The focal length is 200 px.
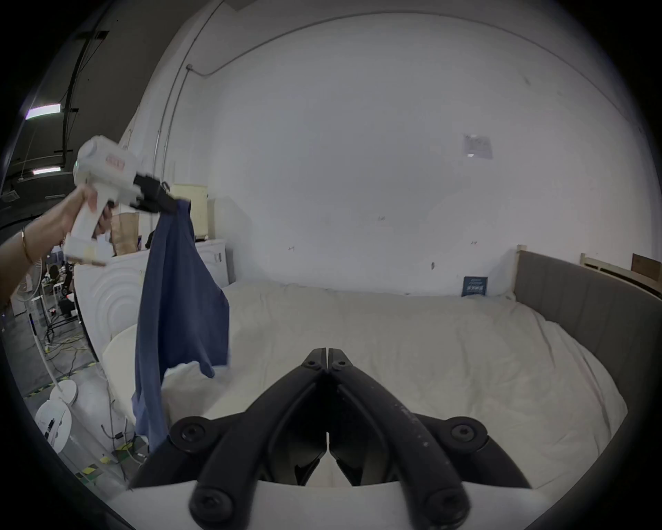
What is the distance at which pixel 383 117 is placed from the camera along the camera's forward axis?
102.4cm

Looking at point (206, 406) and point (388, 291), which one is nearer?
point (206, 406)

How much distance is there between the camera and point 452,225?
102.9cm

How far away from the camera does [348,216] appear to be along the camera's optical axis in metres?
1.229

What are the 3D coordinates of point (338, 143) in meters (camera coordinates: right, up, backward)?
(0.049, 0.822, -1.155)

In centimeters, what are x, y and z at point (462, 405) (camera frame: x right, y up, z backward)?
(30.4, -32.4, -30.8)

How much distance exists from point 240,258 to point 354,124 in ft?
4.550

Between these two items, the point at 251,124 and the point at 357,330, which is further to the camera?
the point at 251,124

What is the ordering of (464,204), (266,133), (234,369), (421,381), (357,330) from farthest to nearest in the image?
(266,133), (464,204), (357,330), (234,369), (421,381)

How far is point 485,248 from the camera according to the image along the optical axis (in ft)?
3.208

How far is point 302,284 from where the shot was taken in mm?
1412

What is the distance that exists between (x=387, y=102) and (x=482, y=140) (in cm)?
68.5

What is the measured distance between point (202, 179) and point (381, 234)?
1.835m

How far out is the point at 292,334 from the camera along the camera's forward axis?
0.693 meters

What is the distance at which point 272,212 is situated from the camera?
1.399 metres

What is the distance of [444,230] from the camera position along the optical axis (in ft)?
3.454

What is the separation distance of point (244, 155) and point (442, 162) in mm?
1514

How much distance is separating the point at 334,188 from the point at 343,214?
0.593ft

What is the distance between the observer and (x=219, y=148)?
148.5cm

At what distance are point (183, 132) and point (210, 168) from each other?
813mm

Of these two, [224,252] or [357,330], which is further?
[224,252]

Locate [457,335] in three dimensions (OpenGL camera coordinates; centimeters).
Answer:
(46.9, -26.1, -60.1)

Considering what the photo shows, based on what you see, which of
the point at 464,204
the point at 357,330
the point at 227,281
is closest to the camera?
the point at 357,330
